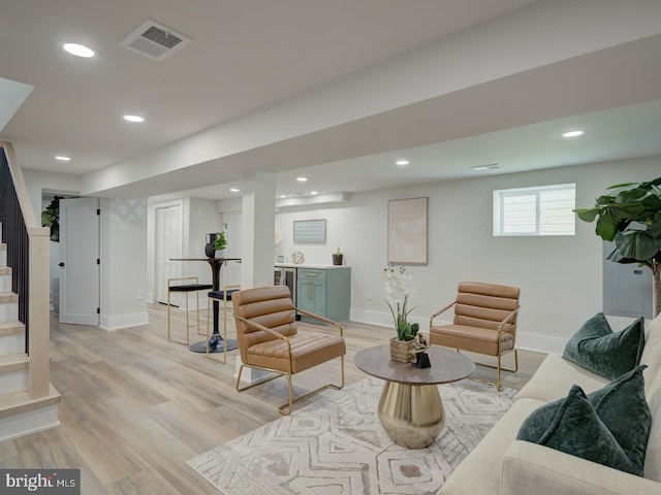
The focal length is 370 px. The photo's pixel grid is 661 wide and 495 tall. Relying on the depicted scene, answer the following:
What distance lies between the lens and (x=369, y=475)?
211cm

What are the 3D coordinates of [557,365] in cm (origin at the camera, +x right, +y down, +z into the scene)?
(158, 83, 261)

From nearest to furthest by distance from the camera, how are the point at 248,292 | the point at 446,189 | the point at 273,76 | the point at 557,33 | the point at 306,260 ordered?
the point at 557,33 → the point at 273,76 → the point at 248,292 → the point at 446,189 → the point at 306,260

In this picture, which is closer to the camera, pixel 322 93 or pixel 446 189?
pixel 322 93

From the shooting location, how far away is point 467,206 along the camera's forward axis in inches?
208

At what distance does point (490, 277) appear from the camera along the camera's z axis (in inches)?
201

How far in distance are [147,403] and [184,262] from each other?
4778 millimetres

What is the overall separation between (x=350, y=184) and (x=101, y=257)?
402 centimetres

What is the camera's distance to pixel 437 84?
1781 mm

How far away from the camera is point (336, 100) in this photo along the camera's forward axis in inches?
87.8

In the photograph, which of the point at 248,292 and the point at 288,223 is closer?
the point at 248,292

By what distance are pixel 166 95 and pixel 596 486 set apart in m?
2.88

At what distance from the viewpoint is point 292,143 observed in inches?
103

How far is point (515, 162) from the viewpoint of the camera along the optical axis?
4.16 m

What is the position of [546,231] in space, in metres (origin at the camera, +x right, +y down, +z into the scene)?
(2.72, -0.20, 4.71)

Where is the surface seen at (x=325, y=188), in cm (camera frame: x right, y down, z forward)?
(-8, -97, 612)

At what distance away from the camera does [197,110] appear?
2.75 metres

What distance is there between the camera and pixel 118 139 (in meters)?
3.55

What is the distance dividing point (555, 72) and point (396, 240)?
14.8ft

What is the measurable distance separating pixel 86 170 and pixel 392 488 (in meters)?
5.37

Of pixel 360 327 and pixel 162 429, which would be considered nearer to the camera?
pixel 162 429

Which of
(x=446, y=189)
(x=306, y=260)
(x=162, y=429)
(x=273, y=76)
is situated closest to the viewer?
(x=273, y=76)

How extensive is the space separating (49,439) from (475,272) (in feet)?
15.9
